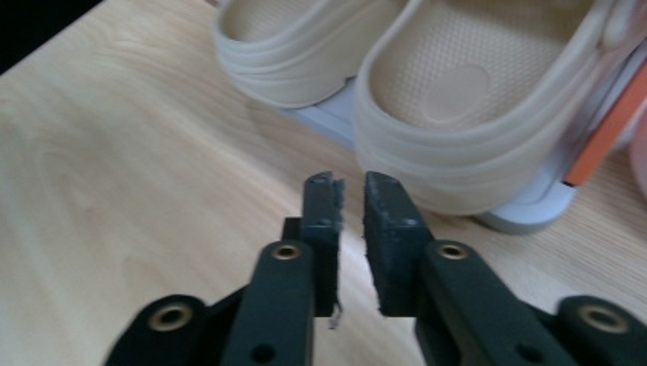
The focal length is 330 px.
The distance of the beige slippers at (449,121) from the spot at pixel (551,258) is about 8 cm.
Measured from the camera, the beige slippers at (449,121) are 15 cm away.
Of the spot at pixel (611,288) and the spot at pixel (153,134), the one with the larger depth is the spot at pixel (153,134).
The scene depth at the spot at pixel (571,256) is 15 cm.
From the lens, the spot at pixel (461,67) is about 16 cm away.
Measured point to point, the spot at pixel (461,67) and the spot at pixel (571,256) are 10 cm apart.
The range offset of the spot at pixel (202,107) beyond the spot at pixel (572,121) is 9 cm.
